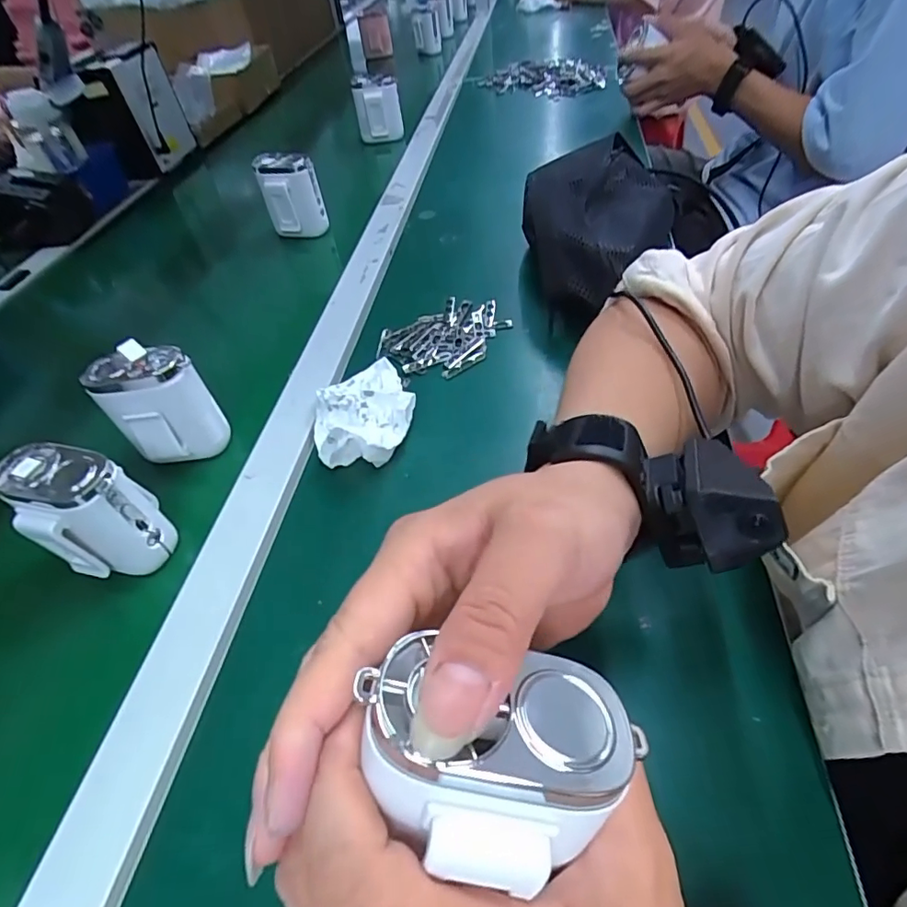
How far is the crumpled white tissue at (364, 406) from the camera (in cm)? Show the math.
Opposite edges: (378, 359), (378, 467)
Actual span: about 8.3 cm
Apparent span = 467 - 359 = 108 px
Focal length: about 520 px
Depth = focal length * actual span / apparent span = 520 * 8.3 / 108 = 40.0 cm
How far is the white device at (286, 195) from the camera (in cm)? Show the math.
Opposite edges: (279, 153), (304, 238)
Actual span: about 10.5 cm
Apparent span = sqrt((304 - 279)^2 + (238 - 153)^2) = 89 px
Depth = focal length * actual span / apparent span = 520 * 10.5 / 89 = 61.3 cm
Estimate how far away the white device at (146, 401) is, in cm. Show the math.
Opposite edges: (120, 343), (217, 455)
Actual span: about 10.6 cm
Apparent span = sqrt((217 - 120)^2 + (455 - 343)^2) = 148 px
Depth = focal length * actual span / apparent span = 520 * 10.6 / 148 = 37.2 cm
